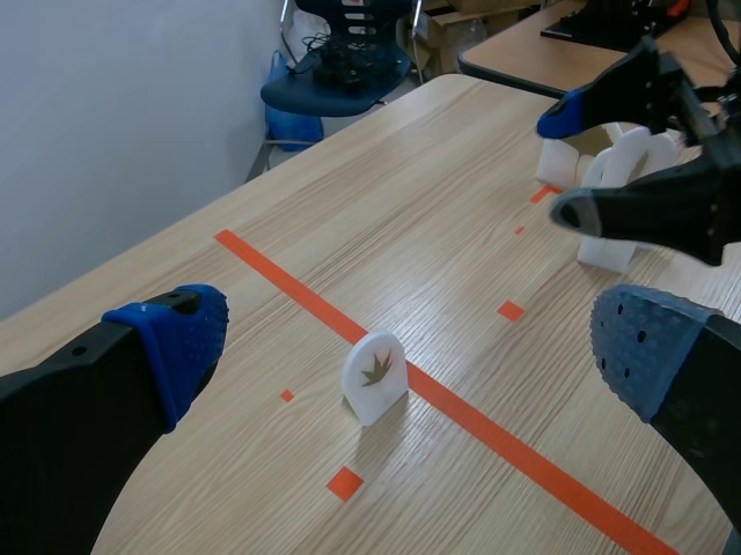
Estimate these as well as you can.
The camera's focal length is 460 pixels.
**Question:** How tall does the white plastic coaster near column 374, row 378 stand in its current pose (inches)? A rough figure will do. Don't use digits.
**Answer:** three inches

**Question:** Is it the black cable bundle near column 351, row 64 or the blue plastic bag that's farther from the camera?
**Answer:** the blue plastic bag

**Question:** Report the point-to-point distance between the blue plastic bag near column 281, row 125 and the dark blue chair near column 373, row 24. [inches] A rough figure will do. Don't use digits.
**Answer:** twenty-one inches

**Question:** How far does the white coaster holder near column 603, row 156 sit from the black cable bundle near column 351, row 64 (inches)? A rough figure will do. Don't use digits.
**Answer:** fifty-one inches

